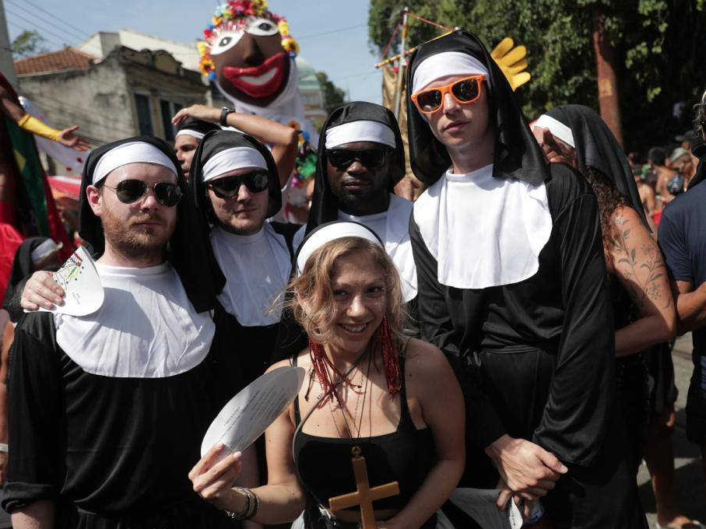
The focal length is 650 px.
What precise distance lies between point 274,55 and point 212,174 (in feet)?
8.11

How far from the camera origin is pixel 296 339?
228 centimetres

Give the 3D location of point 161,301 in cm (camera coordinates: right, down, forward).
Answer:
(-69, 13, 234)

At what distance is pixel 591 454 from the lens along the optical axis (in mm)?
2183

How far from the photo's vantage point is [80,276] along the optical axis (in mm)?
2238

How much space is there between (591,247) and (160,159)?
1568 mm

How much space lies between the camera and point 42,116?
232 inches

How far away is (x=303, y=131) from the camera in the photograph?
5913 millimetres

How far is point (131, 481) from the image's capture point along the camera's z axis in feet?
7.01

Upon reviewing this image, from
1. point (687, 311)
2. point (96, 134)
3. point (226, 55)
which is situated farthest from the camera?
point (96, 134)

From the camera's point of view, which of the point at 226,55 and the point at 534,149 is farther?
the point at 226,55

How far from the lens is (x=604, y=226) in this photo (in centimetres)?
268

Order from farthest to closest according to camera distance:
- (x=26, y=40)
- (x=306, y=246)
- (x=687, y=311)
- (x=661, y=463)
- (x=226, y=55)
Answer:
(x=26, y=40) > (x=226, y=55) > (x=661, y=463) > (x=687, y=311) > (x=306, y=246)

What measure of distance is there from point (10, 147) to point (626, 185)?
186 inches

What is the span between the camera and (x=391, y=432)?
2.10 metres

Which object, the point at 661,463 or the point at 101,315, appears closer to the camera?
the point at 101,315

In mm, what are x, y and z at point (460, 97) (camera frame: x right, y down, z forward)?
(395, -613, 2399)

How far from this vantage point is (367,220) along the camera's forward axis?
3.28 meters

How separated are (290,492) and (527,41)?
42.9ft

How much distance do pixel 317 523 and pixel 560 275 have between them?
3.97 feet

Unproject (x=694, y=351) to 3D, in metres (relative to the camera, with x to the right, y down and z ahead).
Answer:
(1.57, 0.40, 2.99)

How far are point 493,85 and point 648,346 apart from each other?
118 centimetres
